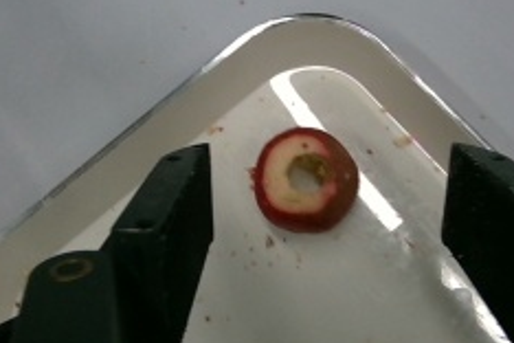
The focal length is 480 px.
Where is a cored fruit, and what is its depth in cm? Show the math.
Location: (306, 174)
Opposite edges: (253, 180), (356, 180)
Apparent size = 356 - 253 = 103 px
True size ≈ 2.7 cm
Depth = focal length × true size / apparent size = 480 × 2.7 / 103 = 12.6 cm
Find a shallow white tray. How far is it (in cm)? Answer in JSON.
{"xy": [341, 322], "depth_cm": 13.2}
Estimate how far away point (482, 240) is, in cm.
8.5
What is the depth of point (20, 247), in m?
0.138
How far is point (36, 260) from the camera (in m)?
0.144
